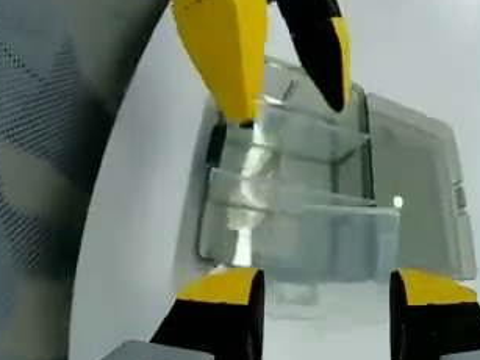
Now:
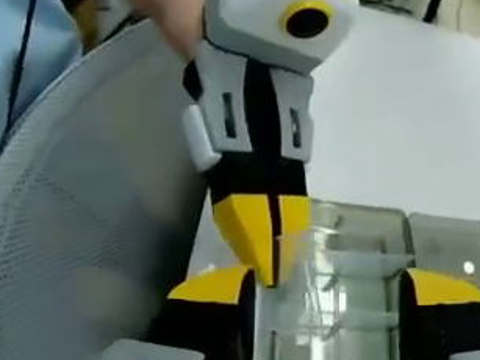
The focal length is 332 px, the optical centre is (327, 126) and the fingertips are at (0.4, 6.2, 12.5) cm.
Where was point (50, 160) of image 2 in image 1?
out of view
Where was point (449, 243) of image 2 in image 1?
[405, 137]
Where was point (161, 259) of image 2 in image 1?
[83, 137]
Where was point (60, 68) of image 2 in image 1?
out of view
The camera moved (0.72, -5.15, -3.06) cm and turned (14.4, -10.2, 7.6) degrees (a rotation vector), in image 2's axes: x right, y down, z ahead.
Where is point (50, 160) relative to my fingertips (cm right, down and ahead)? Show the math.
Same point in image 1: out of view, so can't triangulate
Depth ~ 18.1 cm
Right of the camera ~ -20.4 cm
Down from the camera ~ 2.5 cm
From the fingertips = (right, down, depth) - fingertips = (-20.4, 2.5, 18.1) - (0.4, 6.2, 12.5) = (-20.8, -3.7, 5.6) cm
Between the fingers? no
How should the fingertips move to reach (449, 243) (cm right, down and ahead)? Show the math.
Same point in image 1: (405, 137)
Lens distortion: too large to triangulate
Depth ~ 31.4 cm
Right of the camera ~ 12.7 cm
Down from the camera ~ 12.1 cm
From the fingertips = (right, down, depth) - fingertips = (12.7, 12.1, 31.4) - (0.4, 6.2, 12.5) = (12.3, 5.9, 18.9) cm
Between the fingers? no
